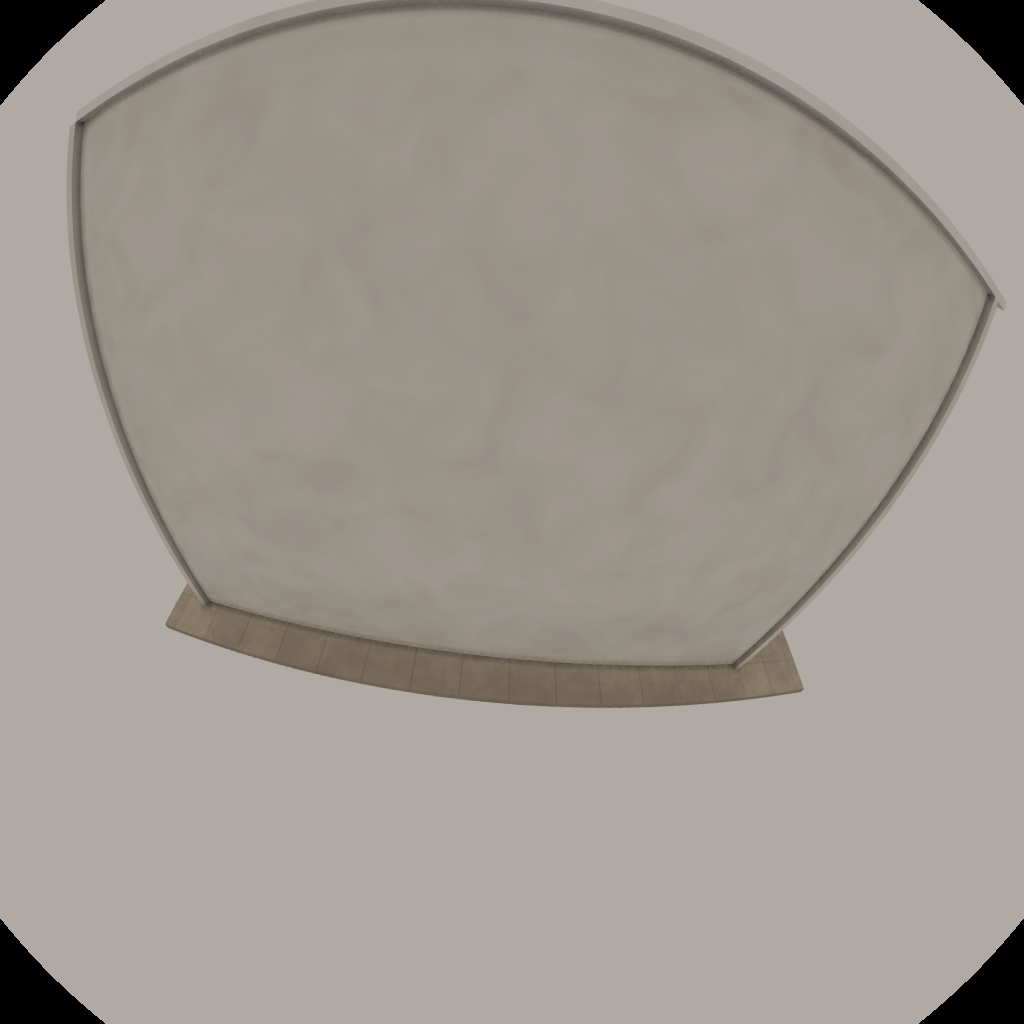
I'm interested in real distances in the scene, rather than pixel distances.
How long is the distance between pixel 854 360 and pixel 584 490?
123.0 cm

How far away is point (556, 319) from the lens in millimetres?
1060

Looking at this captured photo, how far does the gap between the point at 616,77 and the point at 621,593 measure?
209.8 centimetres

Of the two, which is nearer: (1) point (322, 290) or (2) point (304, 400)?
(1) point (322, 290)

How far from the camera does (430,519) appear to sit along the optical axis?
1.61 m

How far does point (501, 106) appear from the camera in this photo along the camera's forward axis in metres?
0.63

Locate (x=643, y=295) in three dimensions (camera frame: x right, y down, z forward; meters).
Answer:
(0.385, -0.634, 0.991)

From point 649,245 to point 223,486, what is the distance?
1955mm

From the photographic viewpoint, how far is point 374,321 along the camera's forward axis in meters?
1.06

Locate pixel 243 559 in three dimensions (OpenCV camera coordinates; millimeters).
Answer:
(-1518, 268, 1860)

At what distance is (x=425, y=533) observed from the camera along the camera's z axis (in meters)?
1.67

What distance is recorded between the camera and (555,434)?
132.9 centimetres

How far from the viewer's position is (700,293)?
0.96 m

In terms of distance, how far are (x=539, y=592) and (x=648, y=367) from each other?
1.20 m

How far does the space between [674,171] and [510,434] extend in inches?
39.62

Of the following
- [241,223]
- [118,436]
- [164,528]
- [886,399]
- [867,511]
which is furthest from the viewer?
[164,528]

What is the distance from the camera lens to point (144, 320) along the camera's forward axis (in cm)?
93.7

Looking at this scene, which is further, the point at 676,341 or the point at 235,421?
the point at 235,421

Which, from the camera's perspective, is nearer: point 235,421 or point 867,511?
point 235,421

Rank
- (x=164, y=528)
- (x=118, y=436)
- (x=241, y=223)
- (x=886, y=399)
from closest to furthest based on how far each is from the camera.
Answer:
(x=241, y=223), (x=886, y=399), (x=118, y=436), (x=164, y=528)

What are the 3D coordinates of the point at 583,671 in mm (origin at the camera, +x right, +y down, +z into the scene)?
(471, 1050, 2423)

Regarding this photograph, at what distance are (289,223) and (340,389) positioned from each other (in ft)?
1.96

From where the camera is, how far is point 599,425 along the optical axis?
1299 millimetres
